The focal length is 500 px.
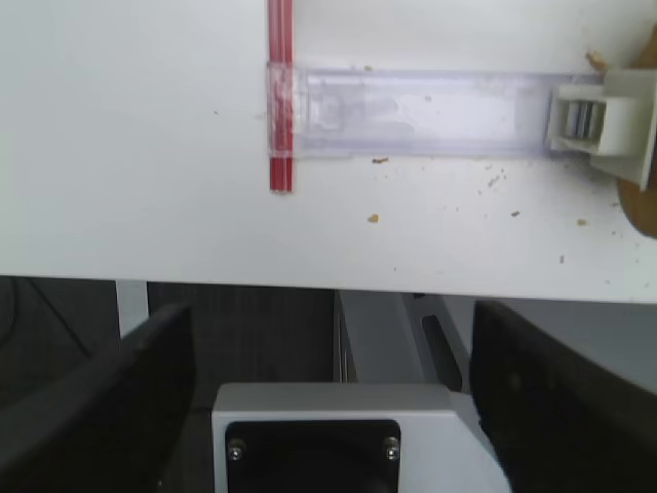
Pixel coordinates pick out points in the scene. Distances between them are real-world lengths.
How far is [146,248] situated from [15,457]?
0.190m

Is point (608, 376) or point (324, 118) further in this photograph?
point (324, 118)

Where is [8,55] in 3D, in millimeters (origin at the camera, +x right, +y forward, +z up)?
(-137, 216, 71)

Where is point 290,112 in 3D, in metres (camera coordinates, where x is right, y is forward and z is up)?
(-0.017, 0.221, 0.048)

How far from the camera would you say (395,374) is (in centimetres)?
64.9

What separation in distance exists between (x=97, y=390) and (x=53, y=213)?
186mm

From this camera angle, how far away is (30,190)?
234mm

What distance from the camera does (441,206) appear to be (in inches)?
9.22

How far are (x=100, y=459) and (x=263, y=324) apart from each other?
99.1 cm

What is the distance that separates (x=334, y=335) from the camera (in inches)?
41.20

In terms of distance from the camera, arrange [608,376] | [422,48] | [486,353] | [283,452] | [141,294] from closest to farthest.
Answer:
[608,376] < [486,353] < [422,48] < [283,452] < [141,294]

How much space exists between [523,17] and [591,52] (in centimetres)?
3.3

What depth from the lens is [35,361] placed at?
107.8 cm

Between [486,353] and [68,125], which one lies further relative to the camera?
[68,125]

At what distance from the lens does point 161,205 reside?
0.235 meters

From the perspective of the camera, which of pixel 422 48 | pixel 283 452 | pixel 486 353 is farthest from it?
pixel 283 452

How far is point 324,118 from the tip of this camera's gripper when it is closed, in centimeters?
12.4

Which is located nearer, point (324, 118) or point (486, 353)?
point (486, 353)

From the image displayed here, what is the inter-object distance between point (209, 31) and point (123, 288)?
0.893 meters

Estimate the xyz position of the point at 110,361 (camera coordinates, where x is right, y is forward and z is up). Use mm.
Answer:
(-39, 90, -24)

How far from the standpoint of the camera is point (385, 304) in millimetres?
770

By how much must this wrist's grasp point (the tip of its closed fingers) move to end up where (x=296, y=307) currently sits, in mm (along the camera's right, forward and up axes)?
(-70, 909, -147)

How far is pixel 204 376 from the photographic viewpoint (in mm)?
1081

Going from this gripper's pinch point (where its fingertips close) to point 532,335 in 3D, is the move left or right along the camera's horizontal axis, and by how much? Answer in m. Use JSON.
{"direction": "right", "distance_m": 0.038}

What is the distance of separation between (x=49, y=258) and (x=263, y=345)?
0.850 m

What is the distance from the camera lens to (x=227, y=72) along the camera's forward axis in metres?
0.216

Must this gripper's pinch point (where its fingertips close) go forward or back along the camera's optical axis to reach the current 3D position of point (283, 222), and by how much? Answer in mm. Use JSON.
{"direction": "forward", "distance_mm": 116}
